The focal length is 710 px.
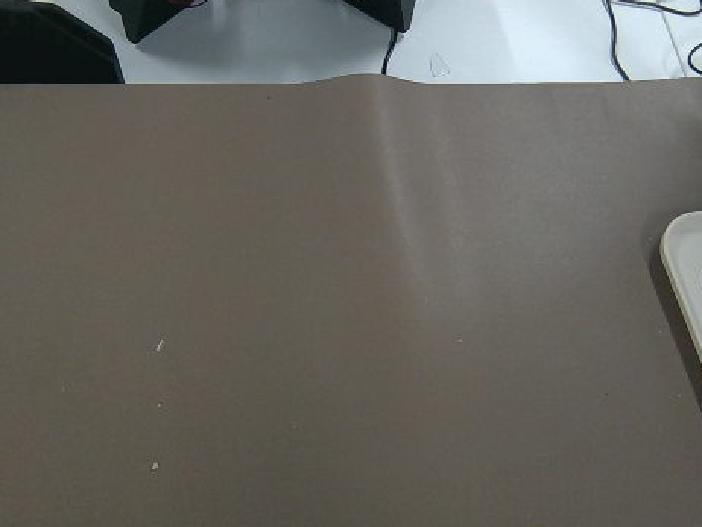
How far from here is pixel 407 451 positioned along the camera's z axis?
1.409 feet

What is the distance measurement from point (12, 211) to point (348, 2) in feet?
1.308

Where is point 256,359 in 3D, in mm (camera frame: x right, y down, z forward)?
(-59, 59, 445)

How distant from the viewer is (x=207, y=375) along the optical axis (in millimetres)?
437

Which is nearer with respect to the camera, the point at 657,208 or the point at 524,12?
the point at 657,208

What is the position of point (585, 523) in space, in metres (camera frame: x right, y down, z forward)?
(0.140, 0.155, 0.421)

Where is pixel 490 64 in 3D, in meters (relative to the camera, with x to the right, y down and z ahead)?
(0.139, -0.200, 0.698)

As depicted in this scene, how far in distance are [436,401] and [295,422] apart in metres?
0.088

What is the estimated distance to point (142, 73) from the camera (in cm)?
65.2

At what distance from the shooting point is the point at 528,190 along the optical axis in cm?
51.4

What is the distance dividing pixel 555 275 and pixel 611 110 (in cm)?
16.0

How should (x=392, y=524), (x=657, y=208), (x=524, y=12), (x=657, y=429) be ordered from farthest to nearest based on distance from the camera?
(x=524, y=12)
(x=657, y=208)
(x=657, y=429)
(x=392, y=524)

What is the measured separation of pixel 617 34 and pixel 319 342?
0.507m

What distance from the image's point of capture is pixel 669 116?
55.4 centimetres

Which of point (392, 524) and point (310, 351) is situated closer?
point (392, 524)

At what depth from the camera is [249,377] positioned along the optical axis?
0.439 metres

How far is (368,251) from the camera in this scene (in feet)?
1.583

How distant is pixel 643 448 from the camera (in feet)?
1.452

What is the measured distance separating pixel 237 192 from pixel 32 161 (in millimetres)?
139

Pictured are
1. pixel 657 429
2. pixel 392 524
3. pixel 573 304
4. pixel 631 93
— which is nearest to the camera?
pixel 392 524

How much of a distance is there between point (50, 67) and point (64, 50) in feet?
0.078

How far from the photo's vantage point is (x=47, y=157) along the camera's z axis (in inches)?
19.26

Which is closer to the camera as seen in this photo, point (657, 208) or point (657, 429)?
point (657, 429)
